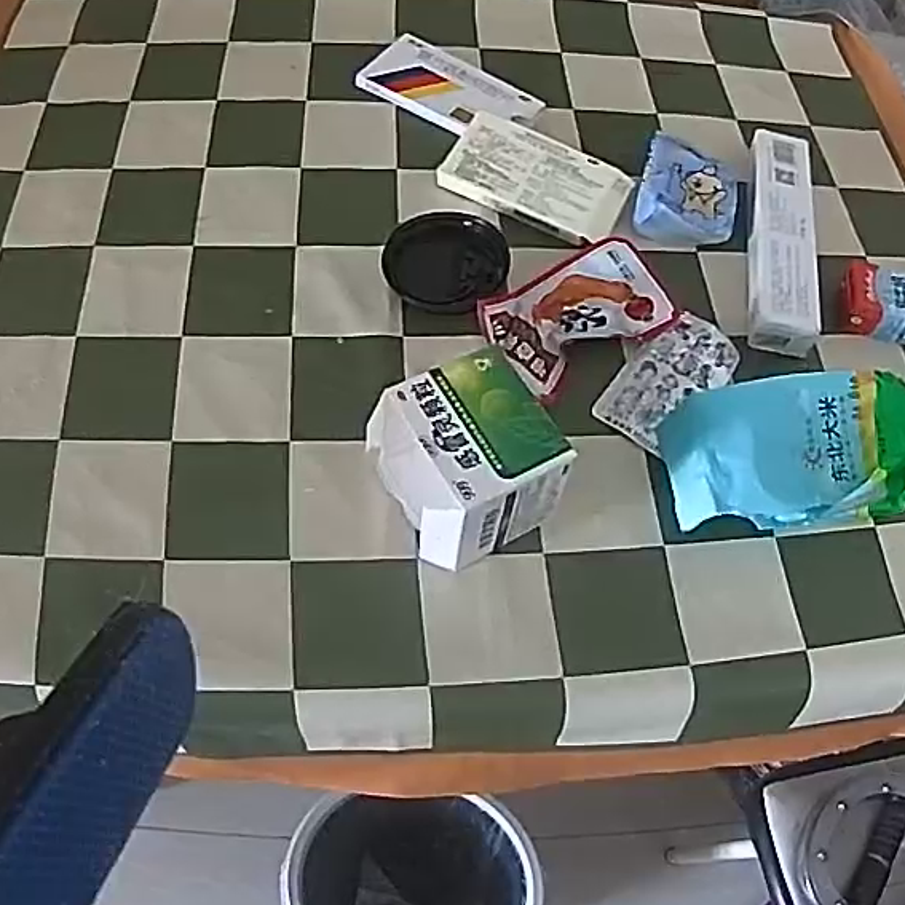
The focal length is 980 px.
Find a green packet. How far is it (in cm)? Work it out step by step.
Location: (739, 438)
Endpoints: (790, 376), (810, 525)
Size in pixels = √((810 − 790)² + (525 − 376)²) = 150 px
Real size ≈ 10.9 cm
Distance from the camera = focal length × real size / size in pixels = 980 × 10.9 / 150 = 71.2 cm
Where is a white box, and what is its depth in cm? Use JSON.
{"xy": [784, 280], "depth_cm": 90.1}
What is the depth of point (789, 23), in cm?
122.9
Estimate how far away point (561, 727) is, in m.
0.599
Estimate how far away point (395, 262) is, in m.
0.825
